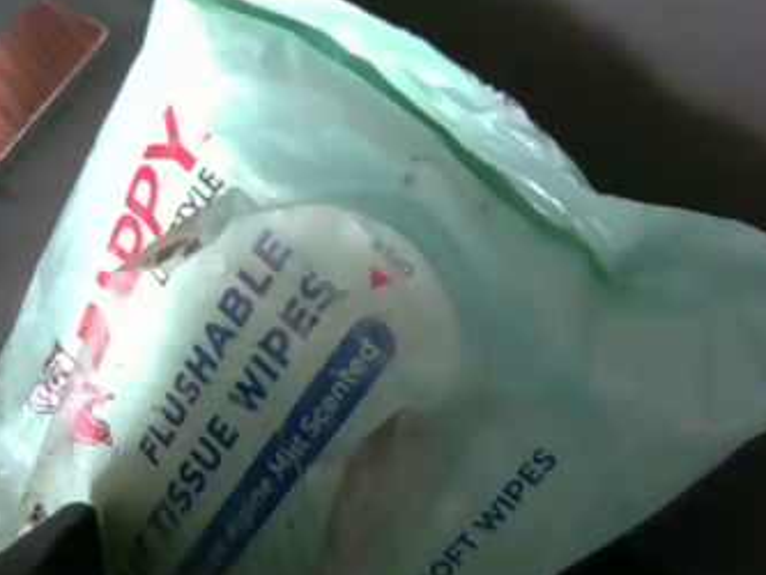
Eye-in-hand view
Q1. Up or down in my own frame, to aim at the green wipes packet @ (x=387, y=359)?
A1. Looks like up.

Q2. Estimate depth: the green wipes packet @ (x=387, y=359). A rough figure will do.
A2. That's 3 inches.

